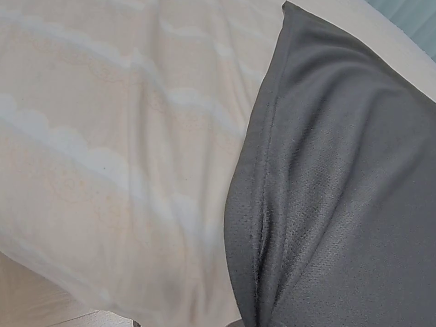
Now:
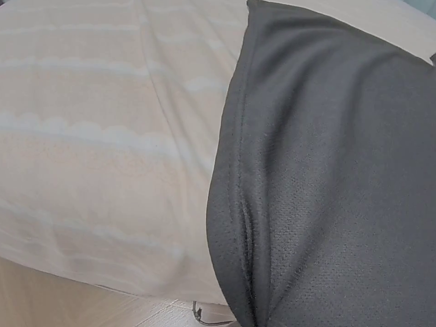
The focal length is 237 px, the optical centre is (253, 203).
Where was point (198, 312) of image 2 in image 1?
[137, 325]
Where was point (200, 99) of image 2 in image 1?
[179, 117]
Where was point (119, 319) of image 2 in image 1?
[56, 307]
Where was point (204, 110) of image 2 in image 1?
[179, 133]
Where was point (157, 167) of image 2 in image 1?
[98, 197]
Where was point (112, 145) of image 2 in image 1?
[54, 152]
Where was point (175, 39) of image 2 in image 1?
[180, 32]
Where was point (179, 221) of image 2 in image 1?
[109, 271]
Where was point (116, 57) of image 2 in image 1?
[103, 36]
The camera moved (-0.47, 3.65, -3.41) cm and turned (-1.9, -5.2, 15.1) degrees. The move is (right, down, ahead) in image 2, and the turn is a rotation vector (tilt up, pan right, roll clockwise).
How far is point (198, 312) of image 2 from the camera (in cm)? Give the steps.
Same point in image 1: (137, 325)
Lens distortion: too large to triangulate
Depth ≈ 47.9 cm
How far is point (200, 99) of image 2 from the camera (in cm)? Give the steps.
Same point in image 1: (179, 117)
Lens distortion: too large to triangulate
Depth ≈ 18.0 cm
